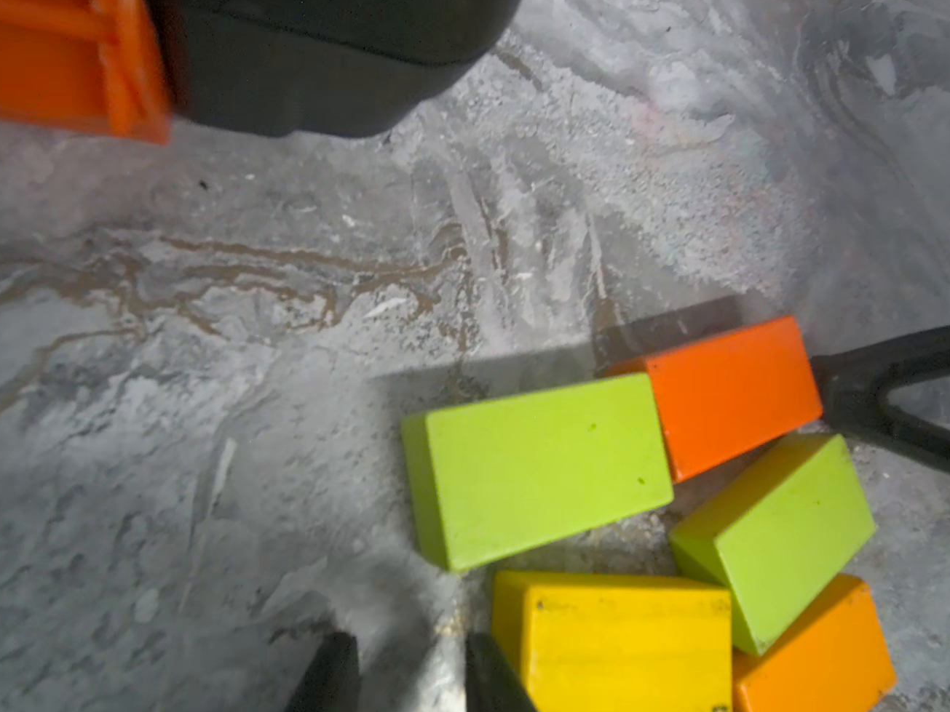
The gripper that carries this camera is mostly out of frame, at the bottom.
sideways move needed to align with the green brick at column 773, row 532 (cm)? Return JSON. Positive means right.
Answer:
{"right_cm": 9.0}
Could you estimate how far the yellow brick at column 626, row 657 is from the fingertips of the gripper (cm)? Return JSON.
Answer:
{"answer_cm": 4.4}
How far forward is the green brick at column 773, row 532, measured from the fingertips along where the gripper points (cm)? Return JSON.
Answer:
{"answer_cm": 3.0}
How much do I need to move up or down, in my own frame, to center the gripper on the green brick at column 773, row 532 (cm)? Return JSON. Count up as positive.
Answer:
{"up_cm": 0.3}
